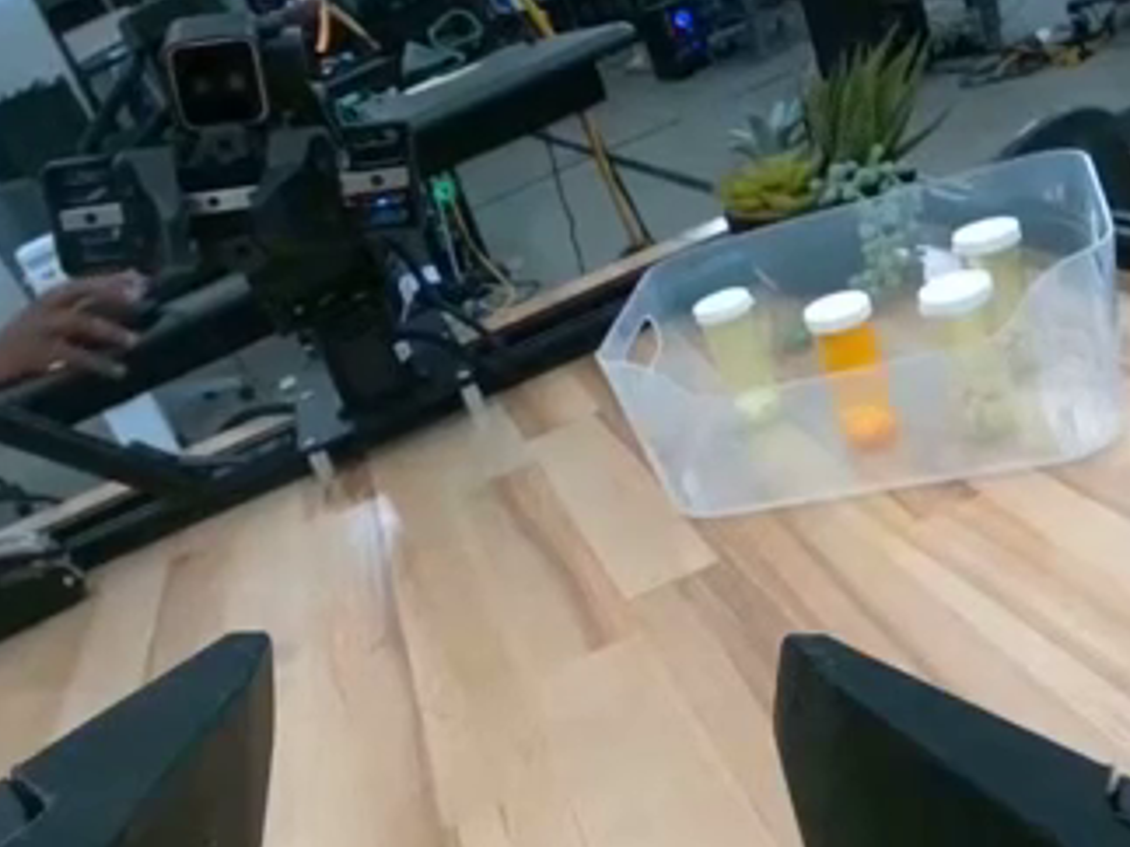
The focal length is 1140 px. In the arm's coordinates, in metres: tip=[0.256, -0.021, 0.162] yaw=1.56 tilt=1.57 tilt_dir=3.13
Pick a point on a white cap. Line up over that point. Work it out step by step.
White cap: at (841, 313)
Spot straight below the gripper: below the image
Offset right in the image ≈ 0.129 m
Offset up in the image ≈ 0.371 m
Image right, in the arm's axes = (cos(yaw), sin(yaw)) = (cos(1.56), sin(1.56)) = (0.011, 1.000)
Image up, in the arm's axes = (-sin(yaw), cos(yaw)) = (-1.000, 0.011)
Move = offset right × image right + offset up × image up = 0.129 × (0.011, 1.000) + 0.371 × (-1.000, 0.011) = (-0.370, 0.133) m
Target = tip + move = (0.256, -0.021) + (-0.370, 0.133) = (-0.114, 0.112) m
Length of the move = √((-0.370)² + 0.133²) = 0.393 m
Lined up before the move (within 0.02 m)? 0.393 ≥ 0.02, so no
